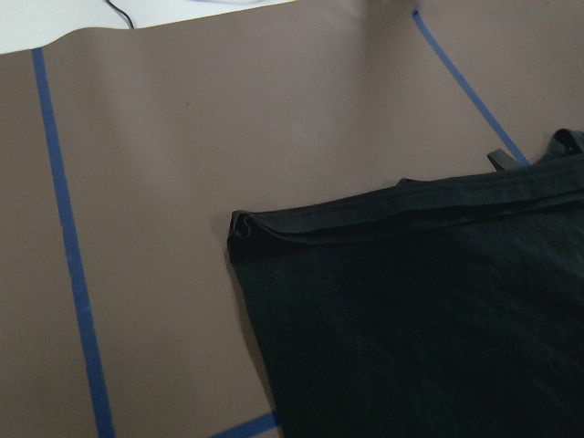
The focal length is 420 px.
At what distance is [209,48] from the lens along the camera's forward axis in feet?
1.425

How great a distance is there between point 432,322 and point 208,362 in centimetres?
16.5

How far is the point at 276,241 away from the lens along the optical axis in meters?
0.335

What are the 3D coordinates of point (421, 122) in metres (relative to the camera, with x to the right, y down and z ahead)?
(0.125, -0.096, 0.413)

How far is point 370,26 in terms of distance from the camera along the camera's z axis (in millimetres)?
471

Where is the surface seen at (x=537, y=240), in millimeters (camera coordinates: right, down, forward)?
(205, 16, 353)

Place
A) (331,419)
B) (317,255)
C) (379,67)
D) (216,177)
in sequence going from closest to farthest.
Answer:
(331,419), (317,255), (216,177), (379,67)

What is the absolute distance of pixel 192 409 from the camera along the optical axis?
0.279 metres

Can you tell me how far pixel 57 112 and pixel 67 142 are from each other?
0.037 metres

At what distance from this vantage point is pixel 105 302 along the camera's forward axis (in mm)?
306

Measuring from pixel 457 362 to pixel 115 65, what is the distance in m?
0.401

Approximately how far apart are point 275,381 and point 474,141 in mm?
289

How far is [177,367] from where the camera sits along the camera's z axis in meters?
0.290

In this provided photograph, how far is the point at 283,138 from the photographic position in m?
0.390

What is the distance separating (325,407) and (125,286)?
0.547 ft

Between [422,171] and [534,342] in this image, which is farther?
[422,171]

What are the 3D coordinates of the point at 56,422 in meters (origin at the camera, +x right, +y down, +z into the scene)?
(-0.151, 0.128, 0.269)

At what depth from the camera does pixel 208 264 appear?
0.327 meters

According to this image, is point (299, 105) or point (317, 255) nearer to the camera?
point (317, 255)

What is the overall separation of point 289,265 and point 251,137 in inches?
5.13

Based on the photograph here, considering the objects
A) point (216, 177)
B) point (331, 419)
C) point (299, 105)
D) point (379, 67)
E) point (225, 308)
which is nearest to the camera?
point (331, 419)

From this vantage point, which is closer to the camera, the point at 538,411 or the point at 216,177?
the point at 538,411

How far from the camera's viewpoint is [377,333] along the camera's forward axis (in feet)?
1.011
